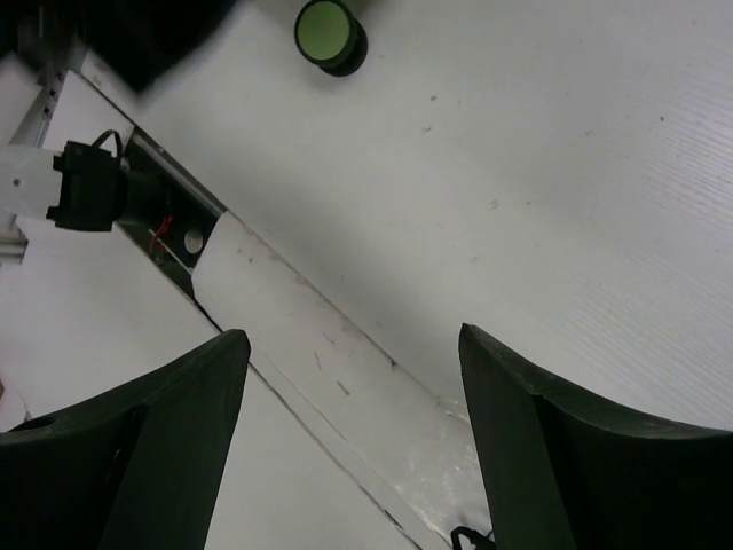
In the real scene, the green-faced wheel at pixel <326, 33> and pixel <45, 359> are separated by 67cm, point to point.
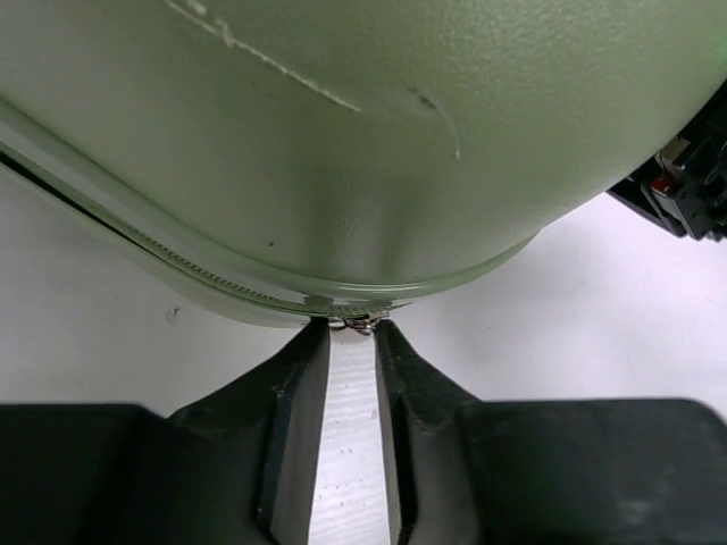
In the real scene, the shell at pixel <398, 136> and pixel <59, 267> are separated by 21cm, point to point.
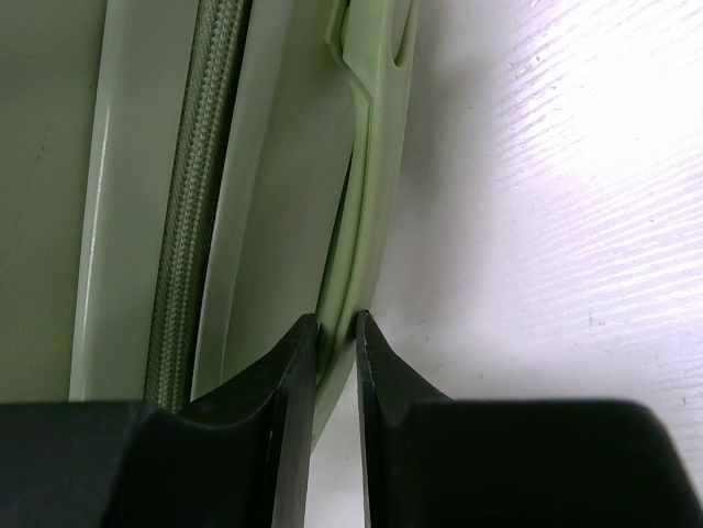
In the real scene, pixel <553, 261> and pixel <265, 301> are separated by 12cm, point to point.
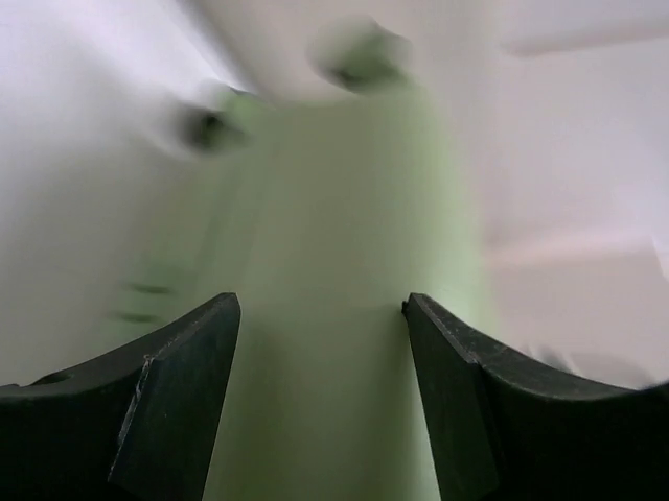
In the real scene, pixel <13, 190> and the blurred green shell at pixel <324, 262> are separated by 19cm, point to point.
